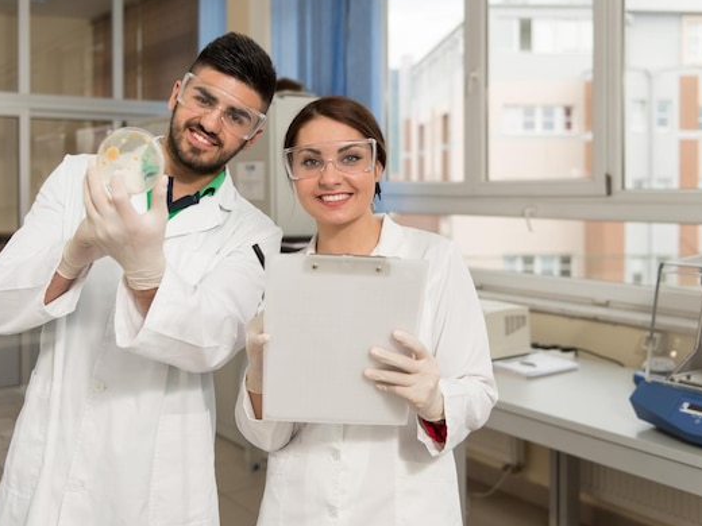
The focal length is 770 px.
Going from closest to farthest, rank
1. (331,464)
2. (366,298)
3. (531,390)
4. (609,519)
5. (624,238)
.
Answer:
(366,298) → (331,464) → (531,390) → (609,519) → (624,238)

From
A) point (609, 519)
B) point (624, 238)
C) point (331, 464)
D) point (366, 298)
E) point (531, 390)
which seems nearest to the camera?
point (366, 298)

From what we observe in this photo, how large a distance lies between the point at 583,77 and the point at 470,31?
1.83 feet

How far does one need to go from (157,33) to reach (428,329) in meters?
4.03

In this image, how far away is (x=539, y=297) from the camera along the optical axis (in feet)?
10.5

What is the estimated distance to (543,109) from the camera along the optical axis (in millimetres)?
3846

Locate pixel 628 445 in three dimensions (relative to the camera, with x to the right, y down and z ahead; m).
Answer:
(0.70, 0.46, 1.97)

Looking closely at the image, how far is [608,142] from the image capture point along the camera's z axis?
117 inches

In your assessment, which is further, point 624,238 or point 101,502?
point 624,238

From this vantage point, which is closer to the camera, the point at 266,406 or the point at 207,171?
the point at 266,406

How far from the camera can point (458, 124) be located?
3.76m

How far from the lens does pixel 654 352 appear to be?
2.41 m

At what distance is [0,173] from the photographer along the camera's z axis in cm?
413

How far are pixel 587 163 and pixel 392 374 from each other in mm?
2344

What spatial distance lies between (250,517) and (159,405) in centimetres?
40

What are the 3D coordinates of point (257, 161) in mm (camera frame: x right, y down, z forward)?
(-433, -470, 3532)

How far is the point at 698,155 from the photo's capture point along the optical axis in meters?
2.94

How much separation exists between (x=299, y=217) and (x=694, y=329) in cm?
168

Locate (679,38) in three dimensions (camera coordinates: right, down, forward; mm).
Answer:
(1258, -861, 2998)

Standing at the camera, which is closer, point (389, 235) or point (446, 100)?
point (389, 235)

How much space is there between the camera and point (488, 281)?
3.45m

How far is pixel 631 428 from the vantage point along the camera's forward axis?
2033 mm

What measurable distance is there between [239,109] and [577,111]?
2519 millimetres
